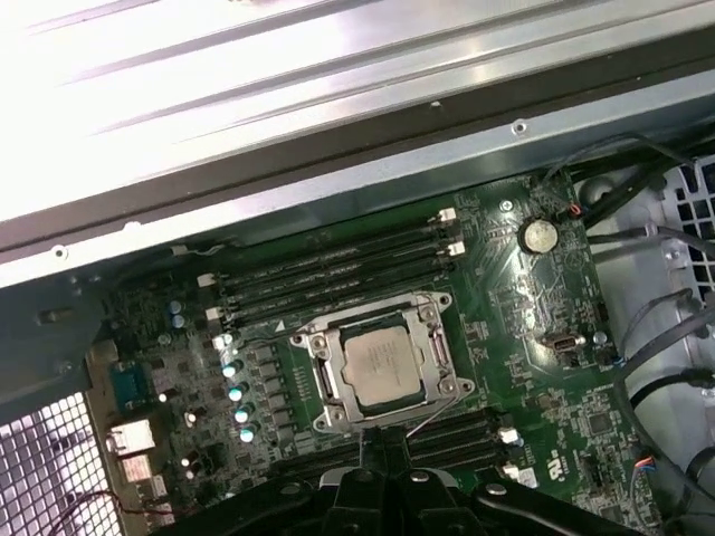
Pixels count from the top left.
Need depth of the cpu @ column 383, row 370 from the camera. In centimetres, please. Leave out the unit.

26.7

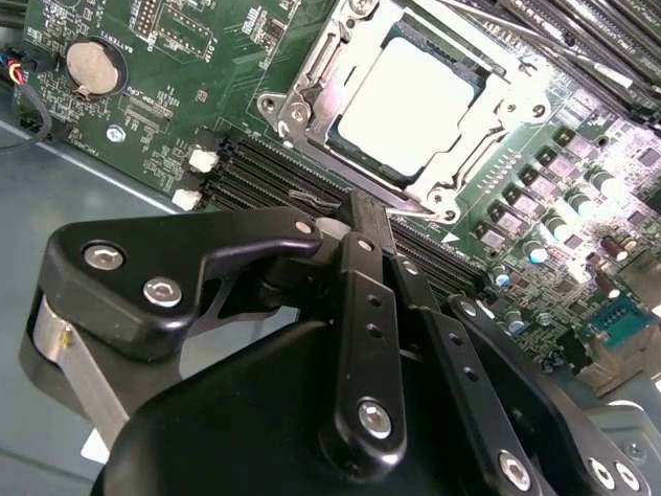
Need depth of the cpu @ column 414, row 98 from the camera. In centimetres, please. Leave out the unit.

15.8

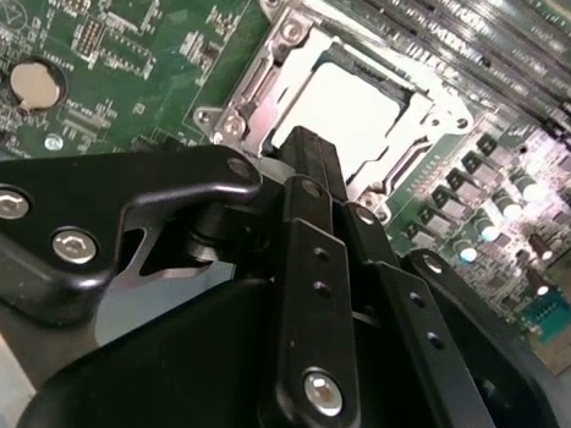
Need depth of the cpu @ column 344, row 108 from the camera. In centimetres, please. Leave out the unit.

19.4

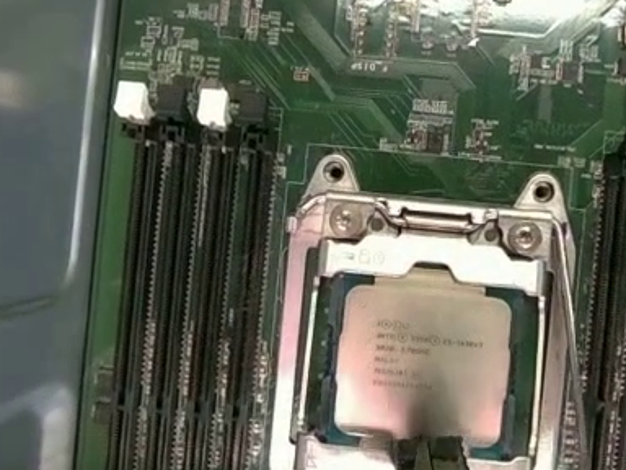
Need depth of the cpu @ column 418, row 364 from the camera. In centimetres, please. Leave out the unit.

16.4

